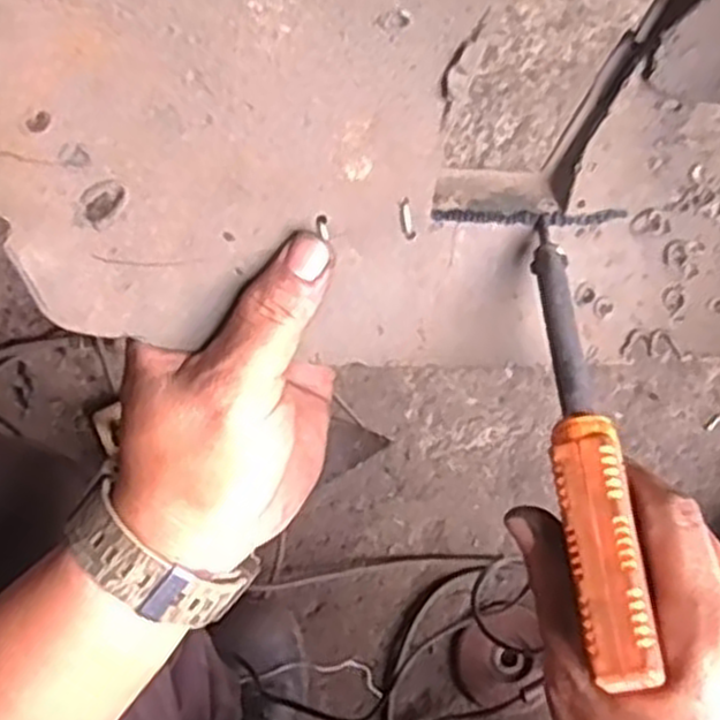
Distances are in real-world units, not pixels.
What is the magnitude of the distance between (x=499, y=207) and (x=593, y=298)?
5.8 cm

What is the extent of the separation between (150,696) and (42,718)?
15.5cm

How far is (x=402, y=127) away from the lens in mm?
309

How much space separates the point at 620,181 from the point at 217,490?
19.2cm

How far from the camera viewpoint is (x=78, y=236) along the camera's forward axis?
303 millimetres

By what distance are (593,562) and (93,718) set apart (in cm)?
20.2

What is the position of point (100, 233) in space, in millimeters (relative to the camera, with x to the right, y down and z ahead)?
(-84, -41, 305)

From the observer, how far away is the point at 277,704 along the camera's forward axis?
2.499ft

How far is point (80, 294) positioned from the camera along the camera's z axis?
30.6cm

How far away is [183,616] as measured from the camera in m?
0.339

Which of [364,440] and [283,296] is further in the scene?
[364,440]

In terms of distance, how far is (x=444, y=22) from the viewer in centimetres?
27.5

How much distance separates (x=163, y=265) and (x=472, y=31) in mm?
127

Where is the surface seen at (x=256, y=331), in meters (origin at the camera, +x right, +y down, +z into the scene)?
(-0.034, -0.009, 0.309)

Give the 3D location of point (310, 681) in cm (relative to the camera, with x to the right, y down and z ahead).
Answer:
(-4.4, 29.8, 83.4)

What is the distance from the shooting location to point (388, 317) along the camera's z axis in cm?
33.8

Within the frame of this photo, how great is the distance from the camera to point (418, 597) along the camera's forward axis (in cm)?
84.5

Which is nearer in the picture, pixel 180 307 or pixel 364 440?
pixel 180 307

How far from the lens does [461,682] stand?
817mm
